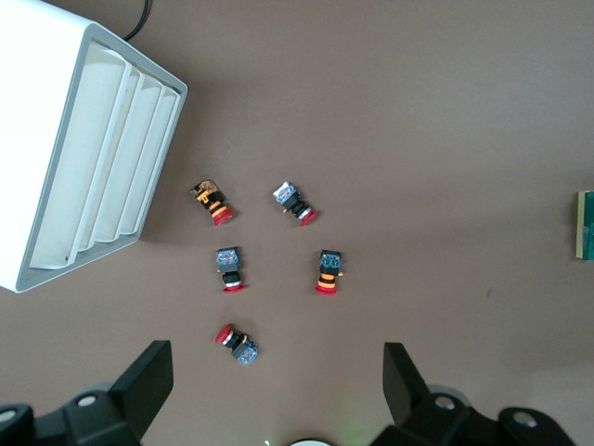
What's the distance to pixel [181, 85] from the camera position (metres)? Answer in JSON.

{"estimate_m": 0.579}

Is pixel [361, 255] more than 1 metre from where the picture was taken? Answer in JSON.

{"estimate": false}

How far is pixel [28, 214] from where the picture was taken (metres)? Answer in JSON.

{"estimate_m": 0.362}

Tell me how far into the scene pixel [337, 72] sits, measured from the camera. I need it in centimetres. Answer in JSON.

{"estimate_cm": 60.4}

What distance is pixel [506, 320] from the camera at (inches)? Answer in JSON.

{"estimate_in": 26.6}

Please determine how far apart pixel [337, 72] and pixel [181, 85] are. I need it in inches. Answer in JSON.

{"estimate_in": 10.2}

